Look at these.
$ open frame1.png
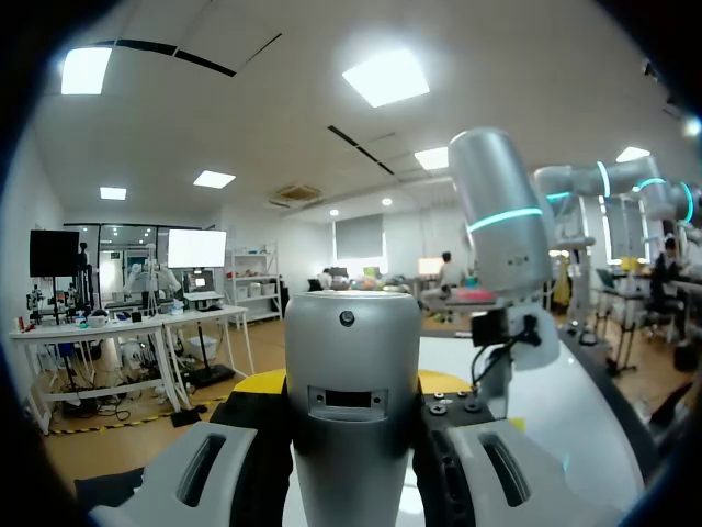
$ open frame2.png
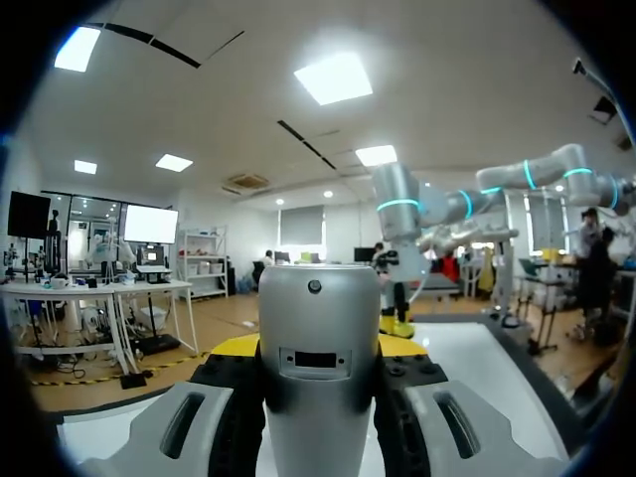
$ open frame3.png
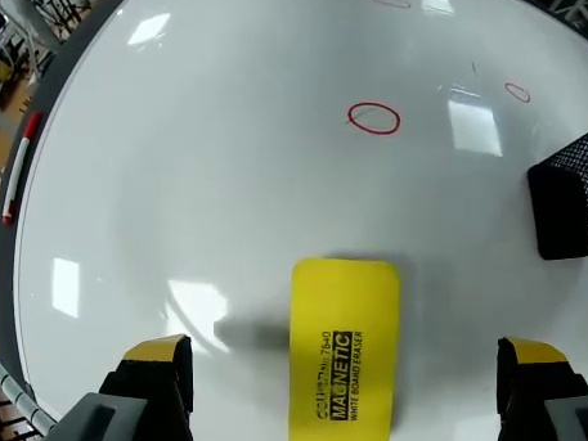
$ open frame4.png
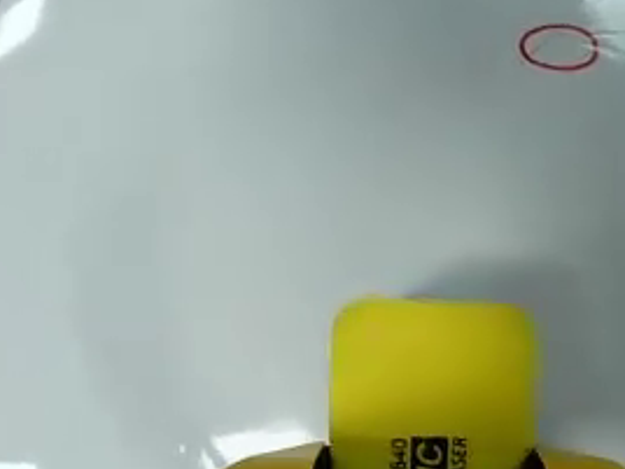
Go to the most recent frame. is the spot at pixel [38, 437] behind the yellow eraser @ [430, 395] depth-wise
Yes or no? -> Yes.
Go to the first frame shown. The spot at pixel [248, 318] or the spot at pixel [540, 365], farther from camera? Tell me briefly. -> The spot at pixel [248, 318].
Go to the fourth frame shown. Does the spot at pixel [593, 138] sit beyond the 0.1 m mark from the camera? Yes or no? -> Yes.
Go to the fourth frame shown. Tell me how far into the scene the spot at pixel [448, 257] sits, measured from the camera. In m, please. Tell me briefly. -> Around 0.16 m.
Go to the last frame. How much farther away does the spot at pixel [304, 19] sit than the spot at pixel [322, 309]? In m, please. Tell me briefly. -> 0.04 m behind.
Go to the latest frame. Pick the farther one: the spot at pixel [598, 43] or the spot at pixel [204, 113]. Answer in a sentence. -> The spot at pixel [204, 113], it's more distant.
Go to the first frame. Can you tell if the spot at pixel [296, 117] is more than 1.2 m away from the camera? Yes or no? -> Yes.
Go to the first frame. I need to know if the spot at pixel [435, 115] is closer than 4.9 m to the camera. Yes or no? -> Yes.
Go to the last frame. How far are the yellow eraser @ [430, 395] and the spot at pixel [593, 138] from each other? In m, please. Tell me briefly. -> Close to 0.12 m.
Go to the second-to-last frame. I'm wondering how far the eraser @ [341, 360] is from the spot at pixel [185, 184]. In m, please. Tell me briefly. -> ~0.13 m
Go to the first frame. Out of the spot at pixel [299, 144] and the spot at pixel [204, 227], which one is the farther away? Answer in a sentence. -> It's the spot at pixel [204, 227].
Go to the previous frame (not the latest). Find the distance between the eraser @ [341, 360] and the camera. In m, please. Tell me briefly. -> Around 0.11 m.
